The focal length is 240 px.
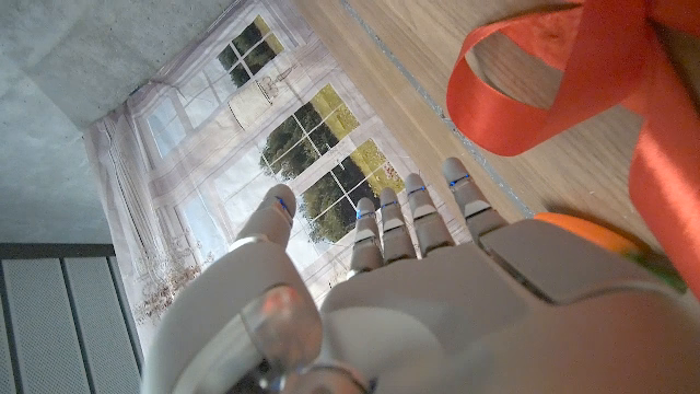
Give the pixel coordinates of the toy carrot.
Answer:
(579, 228)

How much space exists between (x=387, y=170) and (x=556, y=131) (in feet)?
1.458

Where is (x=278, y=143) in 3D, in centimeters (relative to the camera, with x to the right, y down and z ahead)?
(-18.2, -15.0, 66.8)

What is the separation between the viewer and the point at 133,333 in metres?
1.276

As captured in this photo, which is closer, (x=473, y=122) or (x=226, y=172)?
(x=473, y=122)

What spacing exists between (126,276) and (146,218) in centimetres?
15.5

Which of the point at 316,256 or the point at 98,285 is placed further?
the point at 98,285

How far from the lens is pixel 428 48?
0.831 feet

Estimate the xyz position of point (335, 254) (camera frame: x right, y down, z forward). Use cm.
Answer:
(-2.2, 11.0, 57.0)

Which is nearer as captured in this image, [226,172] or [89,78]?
[226,172]

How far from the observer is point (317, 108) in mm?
660

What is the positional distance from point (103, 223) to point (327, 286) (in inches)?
57.30

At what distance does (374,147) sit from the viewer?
1.972 feet

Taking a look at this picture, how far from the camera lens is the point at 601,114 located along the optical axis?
0.140m

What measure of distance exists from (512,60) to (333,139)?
19.17 inches

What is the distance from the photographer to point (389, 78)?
39.7cm

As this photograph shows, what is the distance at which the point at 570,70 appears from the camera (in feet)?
0.343

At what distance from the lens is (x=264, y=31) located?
762 millimetres
